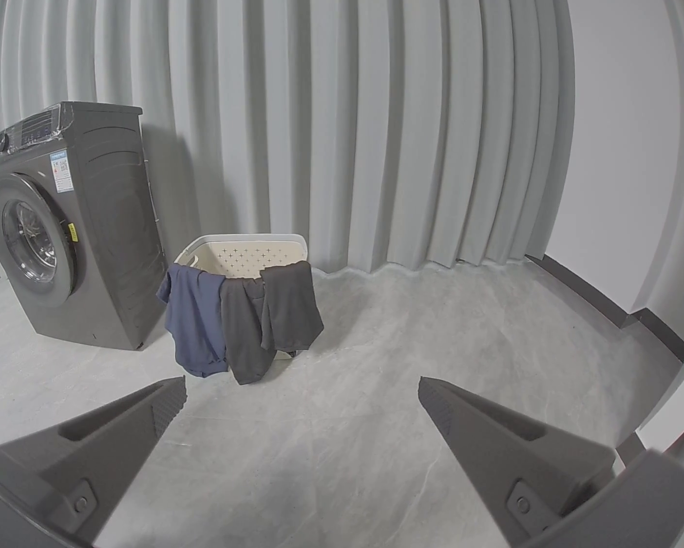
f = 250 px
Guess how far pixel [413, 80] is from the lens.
946 mm from the camera.
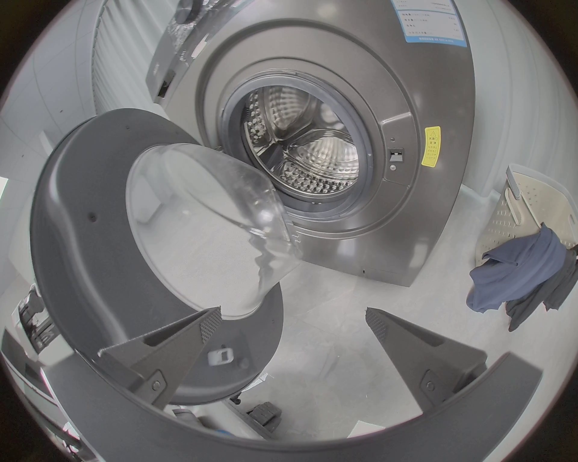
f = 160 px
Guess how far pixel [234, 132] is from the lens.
291 mm from the camera.
